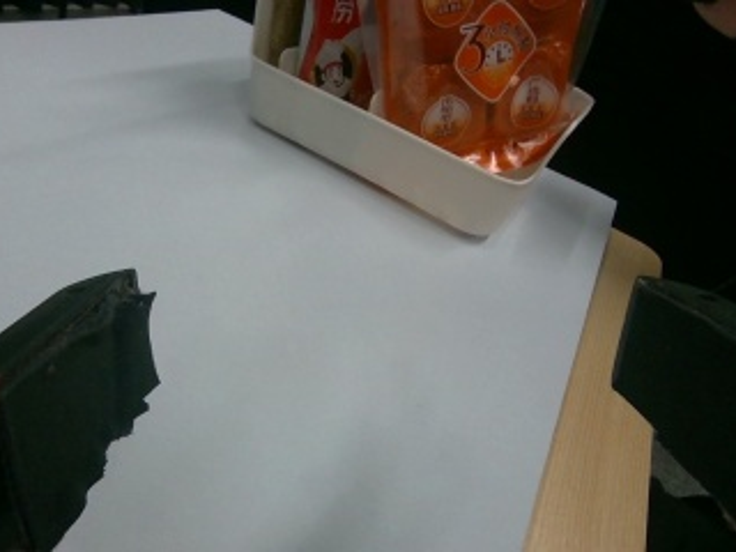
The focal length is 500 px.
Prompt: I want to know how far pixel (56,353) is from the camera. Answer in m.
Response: 0.059 m

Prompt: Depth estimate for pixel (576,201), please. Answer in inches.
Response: 18.5 in

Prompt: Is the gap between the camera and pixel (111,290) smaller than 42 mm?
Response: no

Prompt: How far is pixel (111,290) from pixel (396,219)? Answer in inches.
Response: 11.0 in

